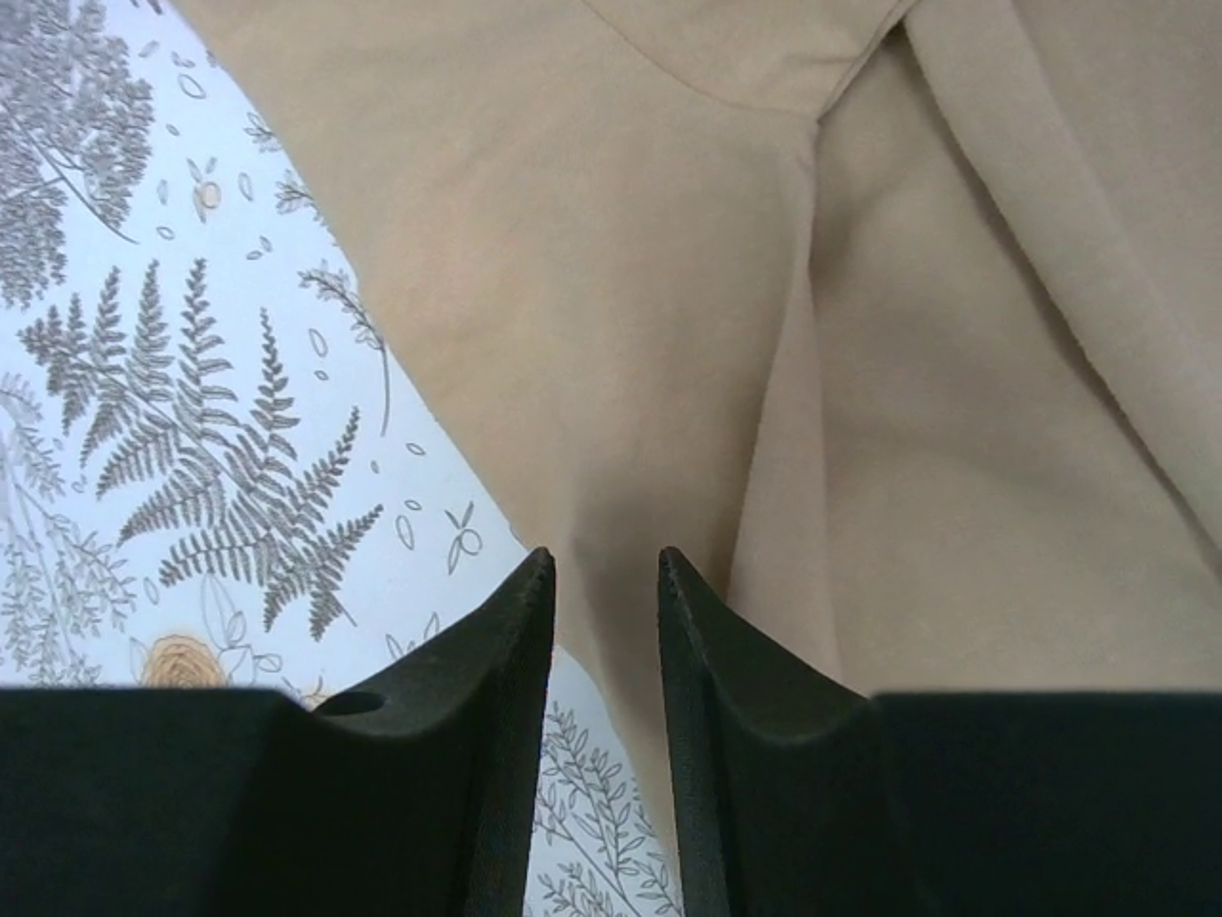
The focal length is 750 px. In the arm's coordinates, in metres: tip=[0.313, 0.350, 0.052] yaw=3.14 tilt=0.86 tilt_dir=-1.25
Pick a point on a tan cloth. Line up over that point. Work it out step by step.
Tan cloth: at (927, 430)
Going straight down, the gripper lands at: (647, 542)
Offset right in the picture ~ 0.059 m
Offset up in the picture ~ 0.026 m
Picture right, in the arm's axes = (cos(yaw), sin(yaw)) = (cos(3.14), sin(3.14)) = (-1.000, 0.002)
Picture up, in the arm's axes = (-sin(yaw), cos(yaw)) = (-0.002, -1.000)
Move = offset right * picture right + offset up * picture up = 0.059 * (-1.000, 0.002) + 0.026 * (-0.002, -1.000) = (-0.059, -0.026) m
Target = tip + move = (0.313, 0.350) + (-0.059, -0.026) = (0.254, 0.324) m
Distance to move = sqrt((-0.059)**2 + (-0.026)**2) = 0.064 m
Lined up before the move (within 0.02 m)? 0.064 >= 0.02, so no
